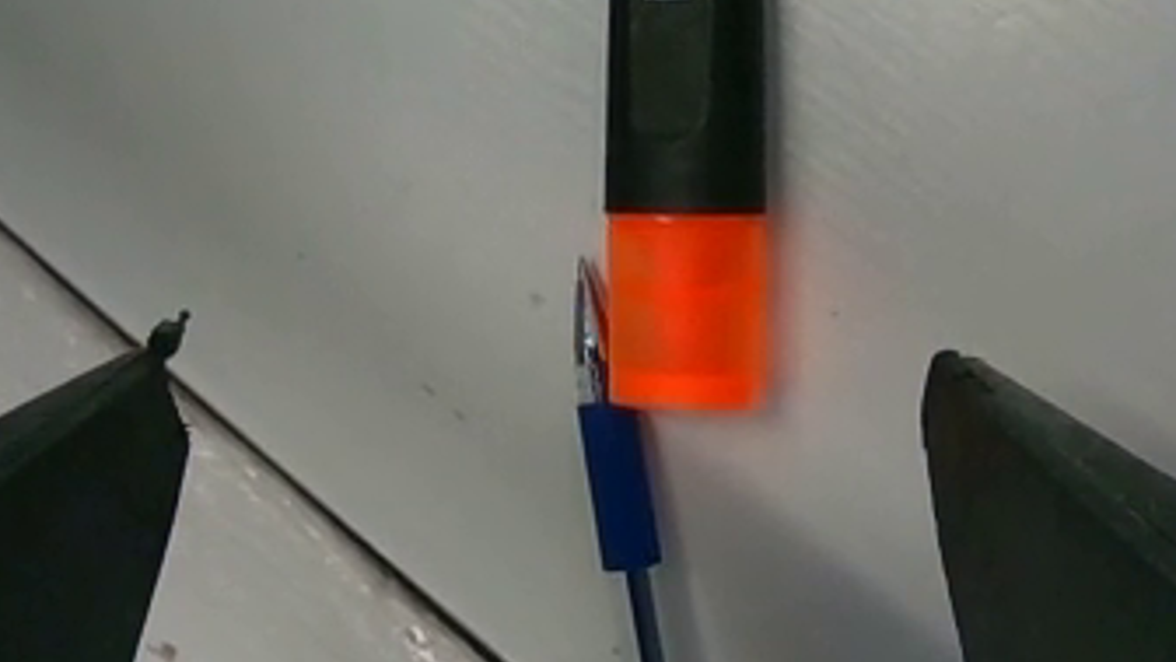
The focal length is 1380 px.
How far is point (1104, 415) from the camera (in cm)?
21.2
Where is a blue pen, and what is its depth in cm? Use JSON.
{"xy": [621, 492], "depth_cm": 23.6}
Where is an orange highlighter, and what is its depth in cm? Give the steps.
Position in the image: (684, 159)
Edge pixels: (610, 87), (764, 87)
Size in pixels = 764 - 610 = 154 px
Real size ≈ 2.5 cm
Depth = focal length · real size / size in pixels = 1380 · 2.5 / 154 = 22.4 cm
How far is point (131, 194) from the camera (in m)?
0.28
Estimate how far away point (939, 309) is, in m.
0.22
